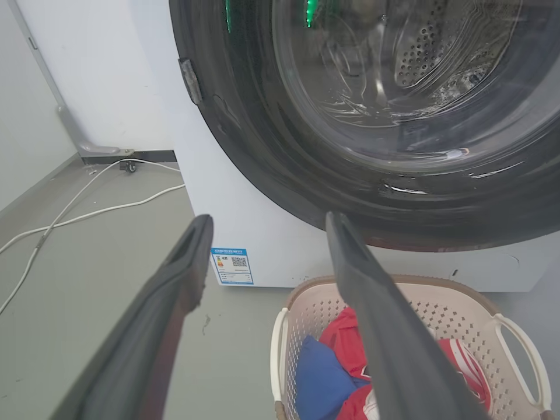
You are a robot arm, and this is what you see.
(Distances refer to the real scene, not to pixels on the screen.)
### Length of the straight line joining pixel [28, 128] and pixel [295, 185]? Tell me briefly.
Between pixel [28, 128] and pixel [295, 185], the distance is 0.991 m.

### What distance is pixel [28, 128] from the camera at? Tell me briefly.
Pixel [28, 128] has a depth from the camera of 0.884 m.

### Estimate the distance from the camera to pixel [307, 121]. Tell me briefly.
The camera depth at pixel [307, 121] is 0.371 m.

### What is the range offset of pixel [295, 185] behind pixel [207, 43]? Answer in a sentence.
From the camera, pixel [295, 185] is more distant than pixel [207, 43] by 0.097 m.

